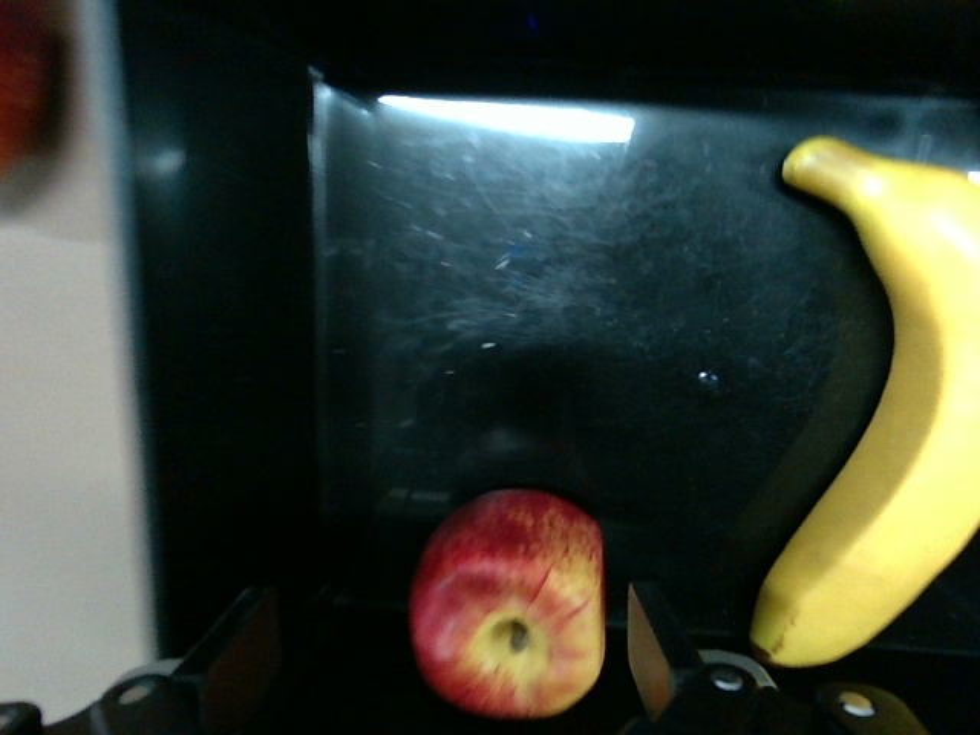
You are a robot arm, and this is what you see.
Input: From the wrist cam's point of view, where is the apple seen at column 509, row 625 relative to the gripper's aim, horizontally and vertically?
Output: 1.5 centimetres right, then 2.0 centimetres down
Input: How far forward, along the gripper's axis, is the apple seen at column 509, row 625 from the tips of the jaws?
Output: 2.3 centimetres
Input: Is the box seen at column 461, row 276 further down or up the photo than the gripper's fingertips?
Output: up
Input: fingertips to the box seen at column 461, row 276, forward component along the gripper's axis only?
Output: 6.5 centimetres
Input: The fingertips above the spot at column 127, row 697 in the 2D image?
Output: yes
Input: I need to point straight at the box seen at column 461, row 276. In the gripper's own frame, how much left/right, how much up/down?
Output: 0.2 centimetres left, then 9.3 centimetres up
